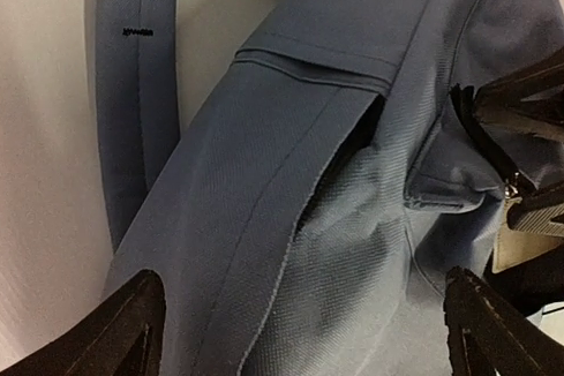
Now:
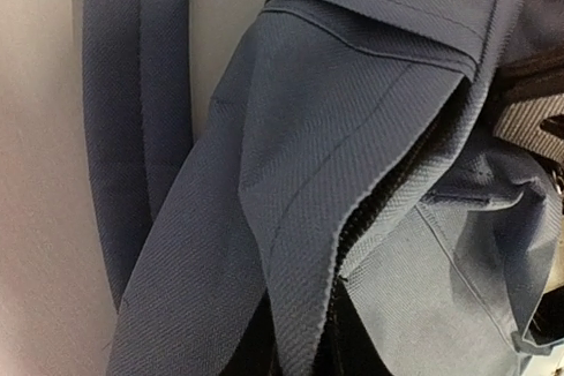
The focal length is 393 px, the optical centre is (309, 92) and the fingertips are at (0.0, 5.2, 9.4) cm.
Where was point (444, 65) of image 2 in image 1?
[364, 87]
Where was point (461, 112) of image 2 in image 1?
[379, 119]
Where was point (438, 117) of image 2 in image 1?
[357, 127]
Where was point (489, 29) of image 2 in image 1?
[404, 58]
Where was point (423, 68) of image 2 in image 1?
[349, 90]
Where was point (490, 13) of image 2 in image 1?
[407, 46]
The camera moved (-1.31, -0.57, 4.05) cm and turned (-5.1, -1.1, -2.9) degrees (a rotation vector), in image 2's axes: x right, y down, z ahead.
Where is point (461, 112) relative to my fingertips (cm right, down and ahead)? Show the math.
Match in image 1: (379, 119)
Lens distortion: too large to triangulate
Depth by eye ≈ 9.5 cm
Right of the camera ≈ 3.9 cm
Down from the camera ≈ 0.5 cm
Offset = (right, down, depth) − fingertips = (3.9, 0.5, 9.5) − (0.0, 5.2, 9.4) = (3.9, -4.7, 0.1) cm
Is that point where the fingertips would close? no
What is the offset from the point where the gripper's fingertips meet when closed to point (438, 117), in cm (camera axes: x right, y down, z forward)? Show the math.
Match in image 1: (357, 127)
Lens distortion: too large to triangulate
Depth by eye ≈ 9.6 cm
Right of the camera ≈ 3.3 cm
Down from the camera ≈ 0.6 cm
Offset = (right, down, depth) − fingertips = (3.3, 0.6, 9.6) − (0.0, 5.2, 9.4) = (3.3, -4.6, 0.2) cm
Is that point where the fingertips would close? no
